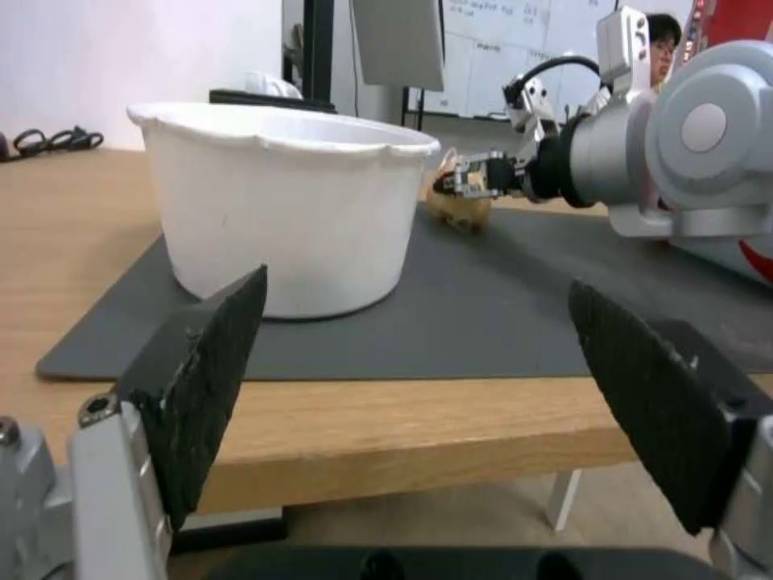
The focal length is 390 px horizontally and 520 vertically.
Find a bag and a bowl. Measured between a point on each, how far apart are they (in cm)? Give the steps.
Bag: pixel (460, 209), depth: about 49.5 cm
Bowl: pixel (282, 202), depth: about 24.0 cm
Difference in the image plane: about 16.3 cm
Depth difference = 49.5 - 24.0 = 25.5 cm
Distance = sqrt(difference in the image plane^2 + depth difference^2) = sqrt(16.3^2 + 25.5^2) = 30.3 cm
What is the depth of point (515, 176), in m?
0.43
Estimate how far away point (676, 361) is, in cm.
8.5
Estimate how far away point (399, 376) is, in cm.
25.5
